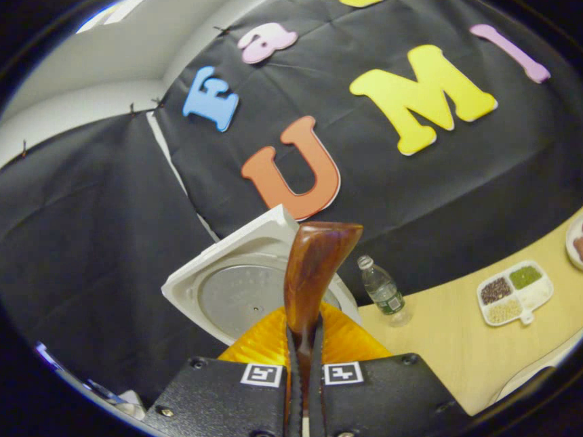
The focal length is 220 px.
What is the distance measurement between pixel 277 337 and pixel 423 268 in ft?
2.052

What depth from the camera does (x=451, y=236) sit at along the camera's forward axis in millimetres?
494

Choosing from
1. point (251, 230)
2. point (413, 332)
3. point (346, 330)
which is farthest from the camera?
point (413, 332)

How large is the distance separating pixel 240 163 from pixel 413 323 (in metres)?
0.831

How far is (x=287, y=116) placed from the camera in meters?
0.680

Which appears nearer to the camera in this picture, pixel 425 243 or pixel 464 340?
pixel 464 340

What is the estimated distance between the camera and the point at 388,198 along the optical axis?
0.576 m

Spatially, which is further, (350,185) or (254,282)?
(350,185)

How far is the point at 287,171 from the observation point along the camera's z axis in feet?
2.420

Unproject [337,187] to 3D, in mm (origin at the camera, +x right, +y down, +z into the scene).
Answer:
(141, -109, 655)

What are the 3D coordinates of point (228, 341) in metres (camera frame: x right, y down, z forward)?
(-0.106, 0.226, 0.291)

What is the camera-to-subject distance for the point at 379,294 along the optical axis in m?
0.432

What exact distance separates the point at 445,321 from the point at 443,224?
30.3 centimetres

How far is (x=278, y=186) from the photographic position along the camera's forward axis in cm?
76.5

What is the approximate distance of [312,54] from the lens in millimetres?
548

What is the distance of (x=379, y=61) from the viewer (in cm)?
45.6

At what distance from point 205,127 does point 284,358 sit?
0.996m

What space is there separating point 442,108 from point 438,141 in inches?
4.59

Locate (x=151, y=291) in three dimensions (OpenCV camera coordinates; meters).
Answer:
(-0.521, 0.304, 0.639)

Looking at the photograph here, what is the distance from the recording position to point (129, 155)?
2.518ft

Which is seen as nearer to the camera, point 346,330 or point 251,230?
point 346,330

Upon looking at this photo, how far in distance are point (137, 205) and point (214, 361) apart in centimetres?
91.0

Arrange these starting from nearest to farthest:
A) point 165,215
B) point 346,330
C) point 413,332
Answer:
point 346,330 < point 413,332 < point 165,215
